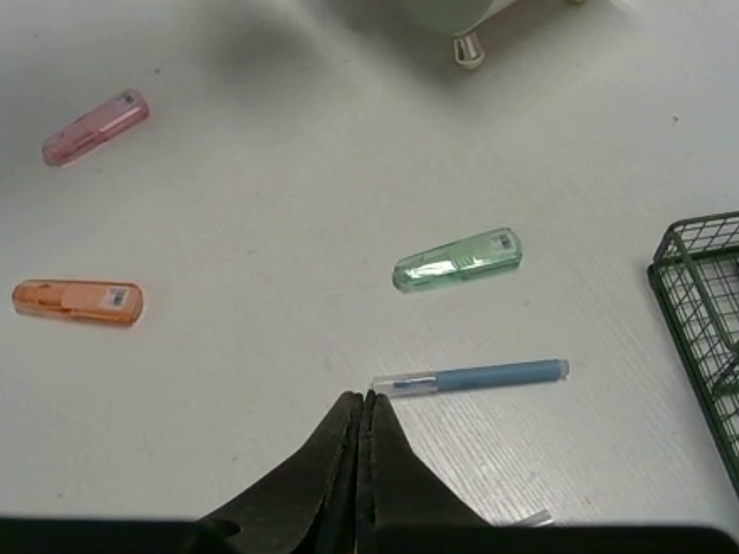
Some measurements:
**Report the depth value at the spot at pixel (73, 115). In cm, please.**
53.6 cm

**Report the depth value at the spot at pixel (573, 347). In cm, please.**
40.7 cm

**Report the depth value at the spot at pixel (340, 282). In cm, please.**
44.2 cm

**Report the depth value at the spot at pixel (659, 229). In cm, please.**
45.0 cm

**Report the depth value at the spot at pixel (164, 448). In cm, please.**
38.8 cm

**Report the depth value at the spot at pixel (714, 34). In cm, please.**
54.5 cm

